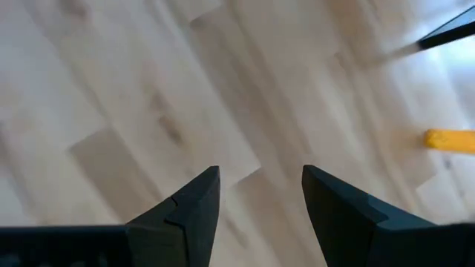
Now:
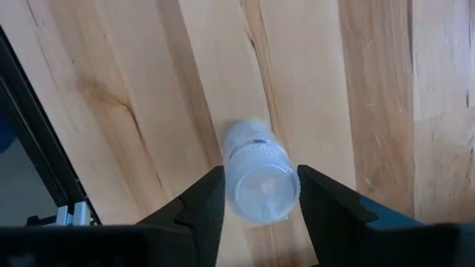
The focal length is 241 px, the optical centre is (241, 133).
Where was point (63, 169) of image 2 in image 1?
out of view
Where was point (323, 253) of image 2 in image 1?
on the gripper
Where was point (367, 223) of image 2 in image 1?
on the gripper
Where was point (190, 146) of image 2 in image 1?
out of view
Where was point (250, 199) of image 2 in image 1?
out of view
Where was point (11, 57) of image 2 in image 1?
out of view
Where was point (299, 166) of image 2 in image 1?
on the gripper
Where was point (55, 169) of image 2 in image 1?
out of view
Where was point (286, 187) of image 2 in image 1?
out of view
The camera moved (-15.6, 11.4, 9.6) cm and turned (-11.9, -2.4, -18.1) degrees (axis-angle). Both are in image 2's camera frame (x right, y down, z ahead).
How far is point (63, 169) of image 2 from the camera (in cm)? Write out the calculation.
Same point in image 1: out of view, so can't triangulate
Estimated depth ≈ 15.2 cm
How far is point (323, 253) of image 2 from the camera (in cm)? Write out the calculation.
Same point in image 1: it moves with the camera, so can't triangulate
Estimated depth ≈ 8.1 cm
